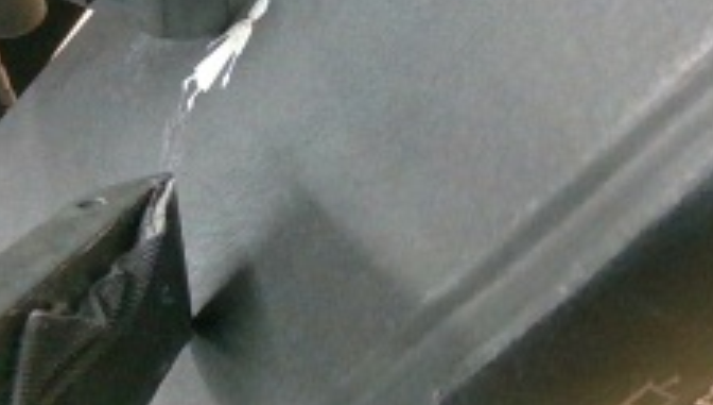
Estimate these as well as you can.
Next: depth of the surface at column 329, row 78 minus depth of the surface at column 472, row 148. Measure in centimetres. 2.4
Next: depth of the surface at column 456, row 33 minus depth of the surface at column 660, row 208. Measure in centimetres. 2.7
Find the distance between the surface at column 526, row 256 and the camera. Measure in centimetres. 6.7
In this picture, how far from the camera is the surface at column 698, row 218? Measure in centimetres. 5.8
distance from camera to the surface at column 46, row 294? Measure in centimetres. 7.0
